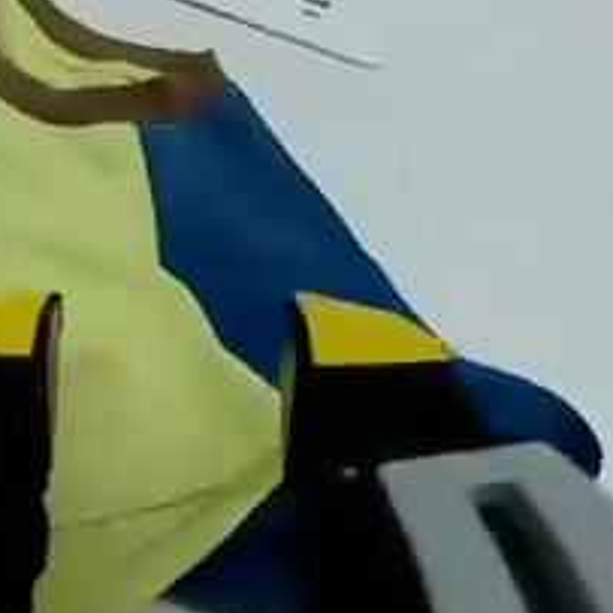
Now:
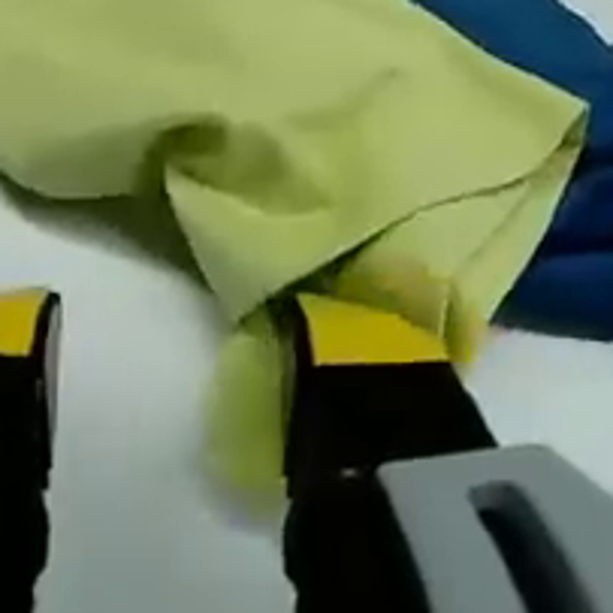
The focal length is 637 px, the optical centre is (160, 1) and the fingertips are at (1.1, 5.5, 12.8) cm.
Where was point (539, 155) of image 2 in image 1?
[230, 468]
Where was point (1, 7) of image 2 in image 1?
out of view
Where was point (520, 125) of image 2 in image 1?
[220, 430]
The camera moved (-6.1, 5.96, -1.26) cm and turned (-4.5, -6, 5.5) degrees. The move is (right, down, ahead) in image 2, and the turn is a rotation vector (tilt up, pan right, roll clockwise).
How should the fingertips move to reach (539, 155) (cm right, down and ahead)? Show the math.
Same point in image 1: (230, 468)
Lens distortion: too large to triangulate
Estimated depth ≈ 13.9 cm
Right of the camera ≈ 9.7 cm
Down from the camera ≈ 3.9 cm
From the fingertips = (right, down, depth) - fingertips = (9.7, 3.9, 13.9) - (1.1, 5.5, 12.8) = (8.6, -1.6, 1.1) cm
Would closing now pinch that exact spot? no
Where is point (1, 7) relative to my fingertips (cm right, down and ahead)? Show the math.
Same point in image 1: out of view, so can't triangulate
Estimated depth ≈ 24.0 cm
Right of the camera = (x - centre x) * depth / focal length = (1 - 160) * 24.0 / 637 = -6.0 cm
Down from the camera = (y - centre y) * depth / focal length = (7 - 1) * 24.0 / 637 = 0.2 cm
From the fingertips = (right, down, depth) - fingertips = (-6.0, 0.2, 24.0) - (1.1, 5.5, 12.8) = (-7.1, -5.3, 11.2) cm
Would closing now pinch that exact spot? no
